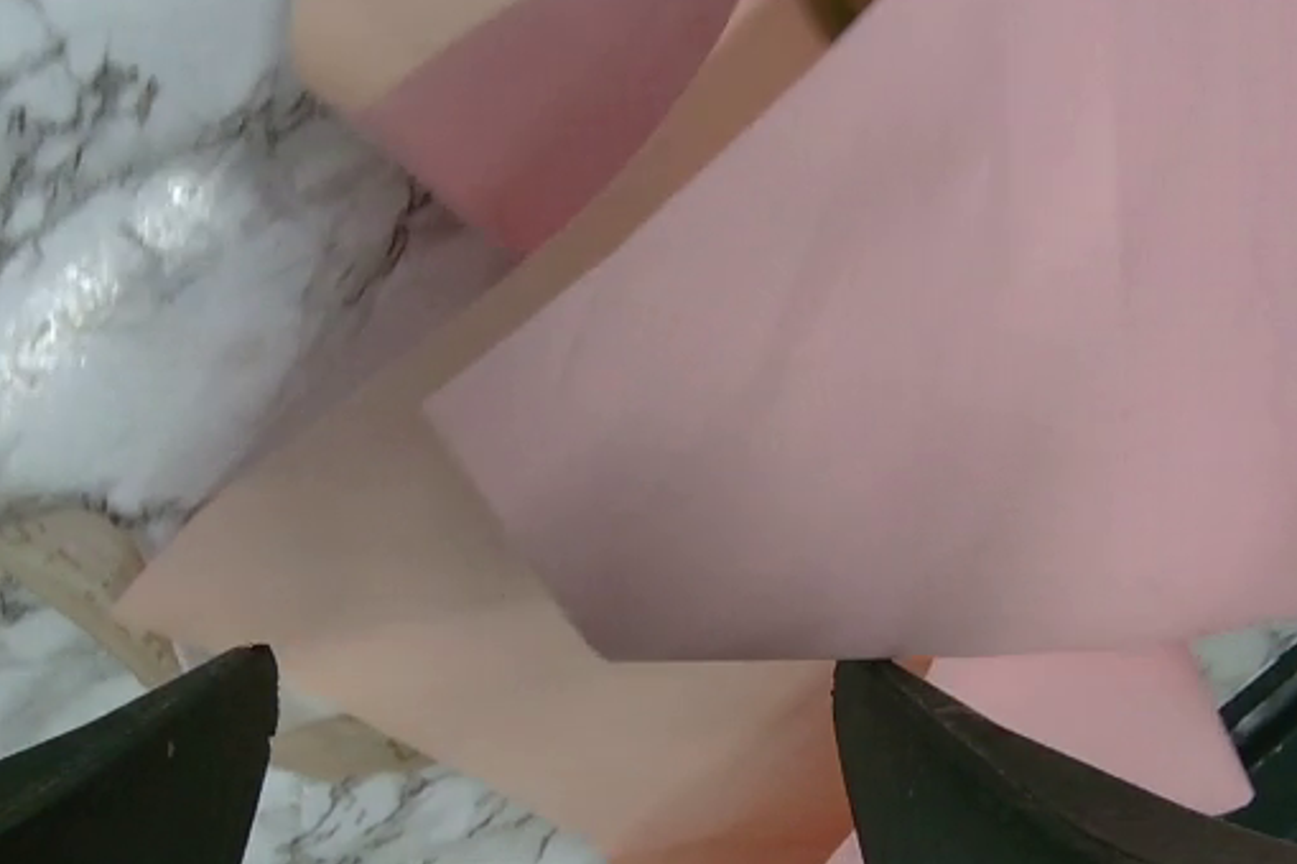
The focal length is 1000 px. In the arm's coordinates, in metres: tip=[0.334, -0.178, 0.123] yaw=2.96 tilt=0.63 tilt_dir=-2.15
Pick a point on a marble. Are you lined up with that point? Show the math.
Marble: at (80, 238)
Going straight down, the gripper lands at: (451, 502)
Gap right in the image ≈ -0.075 m
Gap up in the image ≈ 0.063 m
Image right, in the arm's axes = (cos(yaw), sin(yaw)) = (cos(2.96), sin(2.96)) = (-0.984, 0.181)
Image up, in the arm's axes = (-sin(yaw), cos(yaw)) = (-0.181, -0.984)
Move = gap right × image right + gap up × image up = -0.075 × (-0.984, 0.181) + 0.063 × (-0.181, -0.984) = (0.062, -0.076) m
New position = tip + move = (0.334, -0.178) + (0.062, -0.076) = (0.396, -0.254) m
Distance to move = √(0.062² + (-0.076)²) = 0.098 m
Lined up (within 0.02 m)? 0.098 ≥ 0.02, so no
